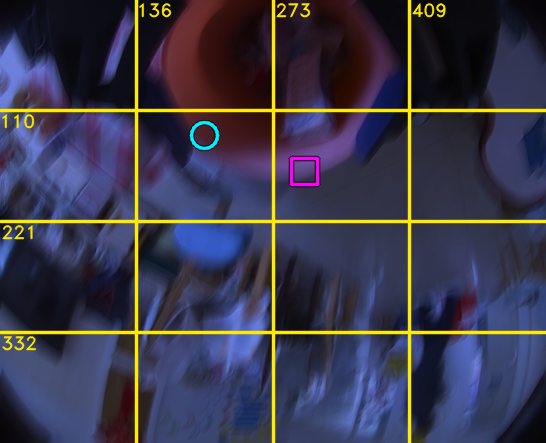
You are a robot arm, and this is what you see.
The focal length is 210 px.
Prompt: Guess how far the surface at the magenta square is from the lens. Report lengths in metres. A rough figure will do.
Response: 0.21m

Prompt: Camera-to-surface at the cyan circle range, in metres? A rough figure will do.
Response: 0.21m

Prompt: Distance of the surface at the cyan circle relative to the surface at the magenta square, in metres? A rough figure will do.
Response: 0.11m

